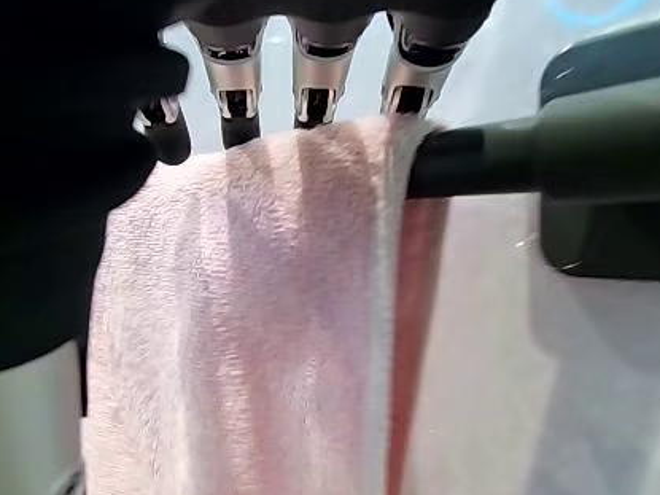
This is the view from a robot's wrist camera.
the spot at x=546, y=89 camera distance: 212 millimetres.
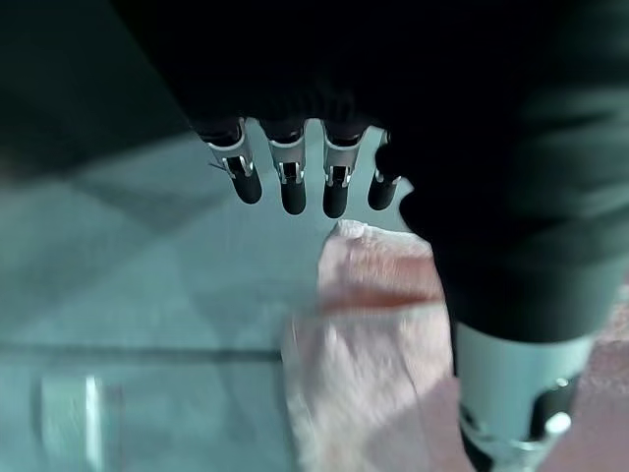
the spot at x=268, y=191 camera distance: 316 millimetres.
